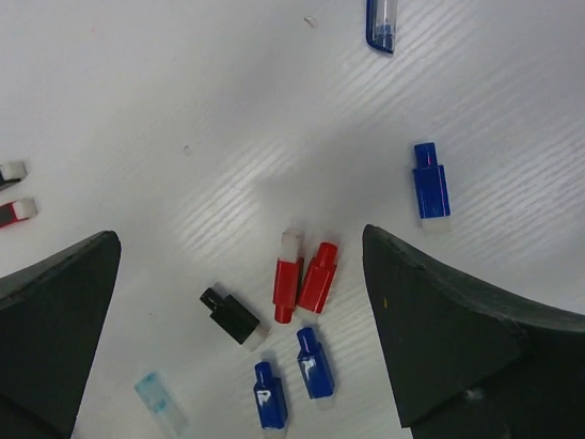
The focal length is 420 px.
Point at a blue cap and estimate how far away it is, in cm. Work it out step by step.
Pixel: (269, 395)
Edges: (255, 399), (283, 393)
Apparent size = sqrt((283 - 255)**2 + (399 - 393)**2) = 29 px
Physical size ~ 1.5 cm
Depth = focal length * physical size / apparent size = 420 * 1.5 / 29 = 21.7 cm
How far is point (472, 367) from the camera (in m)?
0.075
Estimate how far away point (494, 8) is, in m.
0.180
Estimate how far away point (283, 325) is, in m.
0.226
